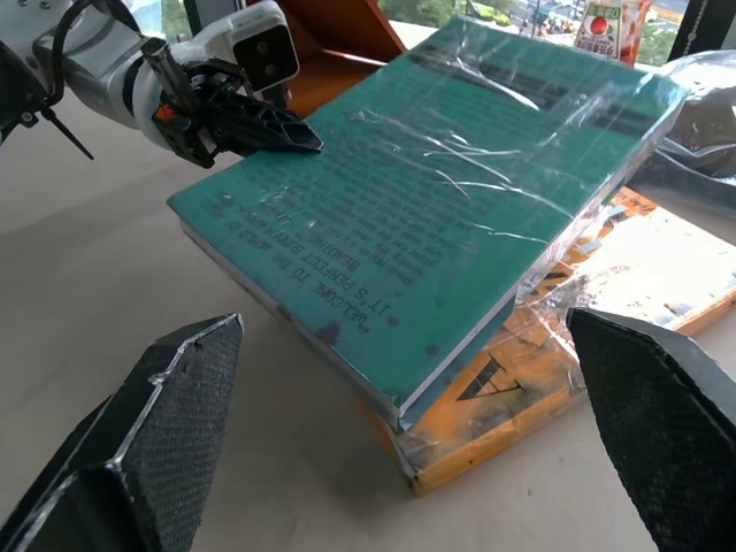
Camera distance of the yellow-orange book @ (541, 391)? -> Approximately 19.3 centimeters
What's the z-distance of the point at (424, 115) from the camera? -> Approximately 23.6 centimeters
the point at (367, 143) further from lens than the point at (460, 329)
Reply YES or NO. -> YES
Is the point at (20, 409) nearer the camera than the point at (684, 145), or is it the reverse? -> The point at (20, 409)
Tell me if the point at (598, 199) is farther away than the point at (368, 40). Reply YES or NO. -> NO
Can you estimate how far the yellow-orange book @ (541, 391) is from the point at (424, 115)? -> Approximately 14.7 centimeters
